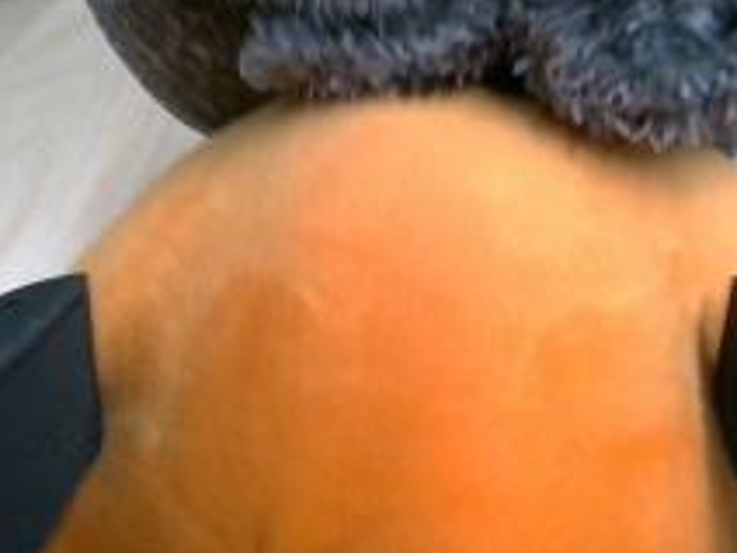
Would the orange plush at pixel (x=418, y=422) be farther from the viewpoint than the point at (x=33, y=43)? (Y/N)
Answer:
N
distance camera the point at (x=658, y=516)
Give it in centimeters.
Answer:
Around 8.5 centimeters.
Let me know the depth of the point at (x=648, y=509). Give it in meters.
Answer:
That's 0.085 meters.
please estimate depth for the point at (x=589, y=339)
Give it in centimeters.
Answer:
Maybe 8.9 centimeters.
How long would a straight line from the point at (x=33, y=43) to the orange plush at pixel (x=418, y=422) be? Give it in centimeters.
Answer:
Straight line: 23.0 centimeters.
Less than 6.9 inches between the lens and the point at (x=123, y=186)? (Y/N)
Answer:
N
